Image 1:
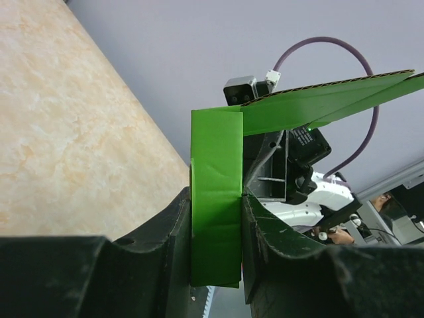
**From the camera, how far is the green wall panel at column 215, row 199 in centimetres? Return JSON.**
{"value_cm": 12.0}

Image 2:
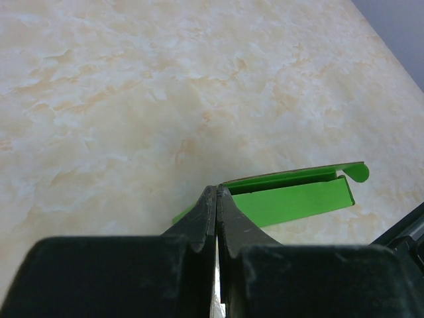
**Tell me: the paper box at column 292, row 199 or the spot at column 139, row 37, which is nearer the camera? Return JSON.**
{"value": "paper box at column 292, row 199"}

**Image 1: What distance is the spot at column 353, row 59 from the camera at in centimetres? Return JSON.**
{"value_cm": 69.3}

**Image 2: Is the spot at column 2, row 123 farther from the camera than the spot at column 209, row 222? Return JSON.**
{"value": true}

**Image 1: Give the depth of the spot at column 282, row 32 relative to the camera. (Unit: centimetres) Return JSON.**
{"value_cm": 70.4}

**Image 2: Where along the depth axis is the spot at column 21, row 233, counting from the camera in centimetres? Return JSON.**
{"value_cm": 18.4}

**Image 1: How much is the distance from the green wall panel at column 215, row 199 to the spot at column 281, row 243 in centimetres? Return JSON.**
{"value_cm": 5.2}

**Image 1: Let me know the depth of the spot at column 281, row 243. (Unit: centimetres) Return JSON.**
{"value_cm": 7.1}

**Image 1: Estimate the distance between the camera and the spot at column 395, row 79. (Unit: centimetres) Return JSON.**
{"value_cm": 12.6}

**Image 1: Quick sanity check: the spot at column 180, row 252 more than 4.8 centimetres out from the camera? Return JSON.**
{"value": true}

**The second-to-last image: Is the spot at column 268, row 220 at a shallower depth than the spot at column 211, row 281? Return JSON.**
{"value": true}

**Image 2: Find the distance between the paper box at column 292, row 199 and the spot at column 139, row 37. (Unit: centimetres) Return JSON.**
{"value_cm": 25.7}

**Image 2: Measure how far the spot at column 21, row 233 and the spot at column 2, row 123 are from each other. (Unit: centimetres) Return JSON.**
{"value_cm": 9.2}

